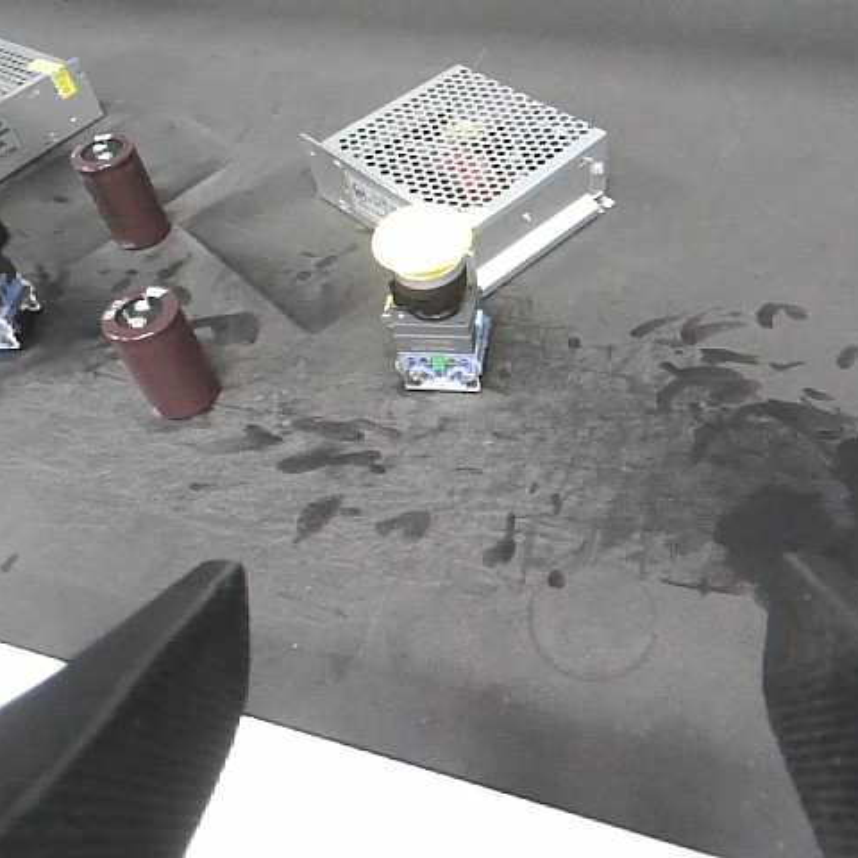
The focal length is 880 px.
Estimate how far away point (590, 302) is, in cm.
41.1
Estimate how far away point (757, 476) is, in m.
0.34
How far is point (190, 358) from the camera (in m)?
0.37
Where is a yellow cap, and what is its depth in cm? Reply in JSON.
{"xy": [422, 240], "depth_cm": 33.3}
